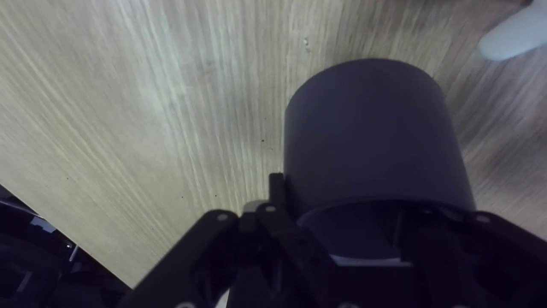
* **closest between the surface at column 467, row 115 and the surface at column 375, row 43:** surface at column 375, row 43
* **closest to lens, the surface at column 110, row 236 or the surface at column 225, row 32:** surface at column 225, row 32
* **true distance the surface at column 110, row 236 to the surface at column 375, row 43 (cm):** 36.2
